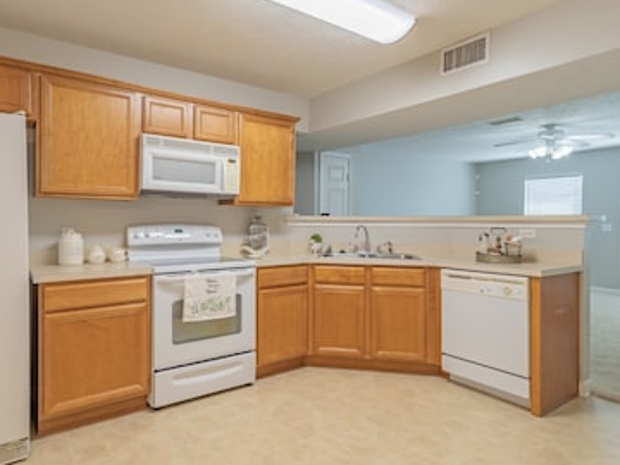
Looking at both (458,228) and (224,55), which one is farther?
(458,228)

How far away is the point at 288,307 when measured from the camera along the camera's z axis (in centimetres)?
342

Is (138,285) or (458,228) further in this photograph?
(458,228)

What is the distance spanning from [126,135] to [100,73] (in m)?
0.61

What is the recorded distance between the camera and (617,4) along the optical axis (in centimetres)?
236

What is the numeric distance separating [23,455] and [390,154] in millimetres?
6756

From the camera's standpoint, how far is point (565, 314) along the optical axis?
3.04 m

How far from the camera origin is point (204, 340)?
2881 millimetres

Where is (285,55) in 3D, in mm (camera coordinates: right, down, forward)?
(-210, -1357, 3206)

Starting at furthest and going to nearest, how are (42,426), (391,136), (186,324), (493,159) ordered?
(493,159) → (391,136) → (186,324) → (42,426)

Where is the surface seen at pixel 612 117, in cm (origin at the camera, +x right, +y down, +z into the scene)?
(366, -141, 544)

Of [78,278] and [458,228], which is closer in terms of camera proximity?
[78,278]

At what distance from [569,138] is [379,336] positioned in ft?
12.8

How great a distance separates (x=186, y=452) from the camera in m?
2.23

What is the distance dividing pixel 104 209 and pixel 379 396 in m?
2.42

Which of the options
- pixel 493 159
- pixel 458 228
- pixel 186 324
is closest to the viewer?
pixel 186 324

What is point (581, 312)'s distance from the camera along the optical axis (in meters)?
3.21

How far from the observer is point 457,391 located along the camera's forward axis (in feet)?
10.3

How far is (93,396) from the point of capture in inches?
96.4

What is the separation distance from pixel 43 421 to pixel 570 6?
3.83 metres

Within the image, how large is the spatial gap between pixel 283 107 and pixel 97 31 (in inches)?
73.5

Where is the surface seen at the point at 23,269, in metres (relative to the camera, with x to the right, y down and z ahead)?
(-1.48, 0.19, 2.07)

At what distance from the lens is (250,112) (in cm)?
350
